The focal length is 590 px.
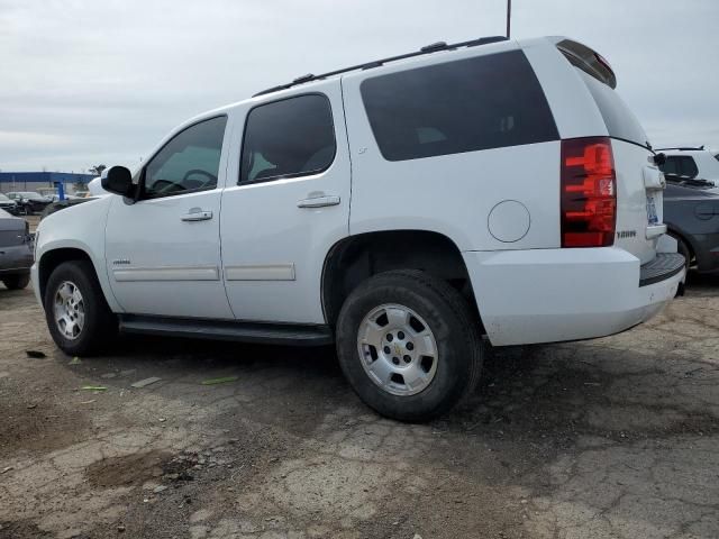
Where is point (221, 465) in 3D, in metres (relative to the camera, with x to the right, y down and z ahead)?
(-0.66, 0.94, 2.85)

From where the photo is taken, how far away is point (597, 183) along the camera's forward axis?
271cm

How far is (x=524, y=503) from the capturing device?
2404 mm

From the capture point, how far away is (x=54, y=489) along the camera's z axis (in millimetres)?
2693

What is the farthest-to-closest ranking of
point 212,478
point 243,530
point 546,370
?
point 546,370
point 212,478
point 243,530

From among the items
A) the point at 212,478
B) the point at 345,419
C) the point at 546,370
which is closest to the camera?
the point at 212,478

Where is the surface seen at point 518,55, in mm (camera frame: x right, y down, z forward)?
(797, -1073, 2969)

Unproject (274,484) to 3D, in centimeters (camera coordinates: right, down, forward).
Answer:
(-38, 96, 264)

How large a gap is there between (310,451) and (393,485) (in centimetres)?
54

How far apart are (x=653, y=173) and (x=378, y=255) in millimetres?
1664

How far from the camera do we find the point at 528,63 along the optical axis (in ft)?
9.62

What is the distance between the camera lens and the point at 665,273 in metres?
3.12

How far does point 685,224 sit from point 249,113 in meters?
5.22

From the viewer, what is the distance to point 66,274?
193 inches

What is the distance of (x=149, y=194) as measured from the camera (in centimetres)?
441

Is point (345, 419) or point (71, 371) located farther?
point (71, 371)

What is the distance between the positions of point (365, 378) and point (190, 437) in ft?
3.27

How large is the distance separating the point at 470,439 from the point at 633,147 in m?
1.77

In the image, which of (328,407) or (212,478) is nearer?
(212,478)

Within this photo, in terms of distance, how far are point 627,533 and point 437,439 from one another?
1.05 m

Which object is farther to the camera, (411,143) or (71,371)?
(71,371)

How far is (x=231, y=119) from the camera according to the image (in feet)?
13.2

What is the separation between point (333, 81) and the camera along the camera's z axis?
357 centimetres
